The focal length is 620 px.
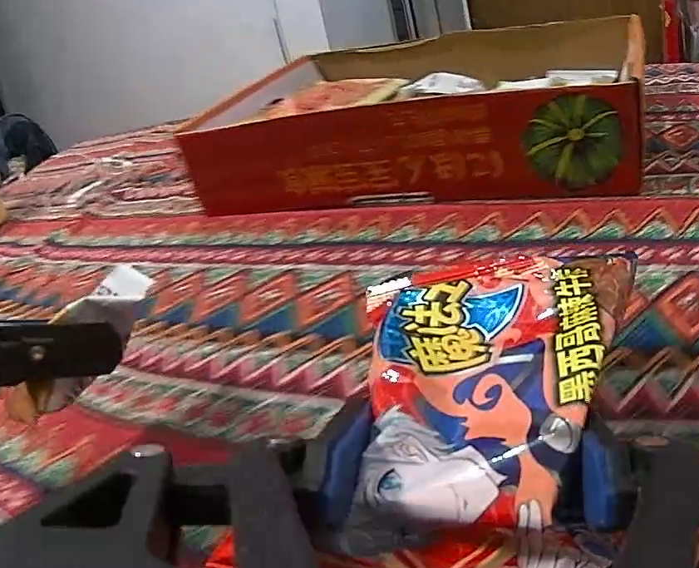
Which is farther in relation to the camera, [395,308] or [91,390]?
[91,390]

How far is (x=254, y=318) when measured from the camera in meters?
0.32

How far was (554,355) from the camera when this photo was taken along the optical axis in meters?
0.12

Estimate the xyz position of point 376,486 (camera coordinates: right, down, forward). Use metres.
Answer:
(0.004, 0.039, 0.116)

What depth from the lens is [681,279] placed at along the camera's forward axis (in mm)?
251

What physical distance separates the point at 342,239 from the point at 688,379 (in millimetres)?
224

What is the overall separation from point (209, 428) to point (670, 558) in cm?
22.3

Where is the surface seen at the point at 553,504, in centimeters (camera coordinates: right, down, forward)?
(3.6, 4.1, 10.5)

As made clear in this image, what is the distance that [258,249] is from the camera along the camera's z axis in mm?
393

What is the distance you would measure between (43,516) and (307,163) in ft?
1.14

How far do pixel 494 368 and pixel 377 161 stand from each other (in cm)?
27.3

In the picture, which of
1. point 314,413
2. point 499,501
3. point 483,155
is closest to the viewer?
point 499,501

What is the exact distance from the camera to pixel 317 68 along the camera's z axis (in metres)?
0.60

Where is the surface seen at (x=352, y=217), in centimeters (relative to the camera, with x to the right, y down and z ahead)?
(0.2, -4.2, 39.8)

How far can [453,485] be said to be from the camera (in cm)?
11.2

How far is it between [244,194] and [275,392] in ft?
0.70

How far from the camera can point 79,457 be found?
0.26 metres

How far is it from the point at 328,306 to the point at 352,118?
0.12 metres

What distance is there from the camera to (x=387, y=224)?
0.38 metres

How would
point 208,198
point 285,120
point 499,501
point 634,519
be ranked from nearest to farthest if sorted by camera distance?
point 634,519 → point 499,501 → point 285,120 → point 208,198

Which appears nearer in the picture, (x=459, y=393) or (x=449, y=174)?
(x=459, y=393)

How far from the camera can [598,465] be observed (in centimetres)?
9.4

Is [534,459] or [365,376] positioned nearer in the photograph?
[534,459]
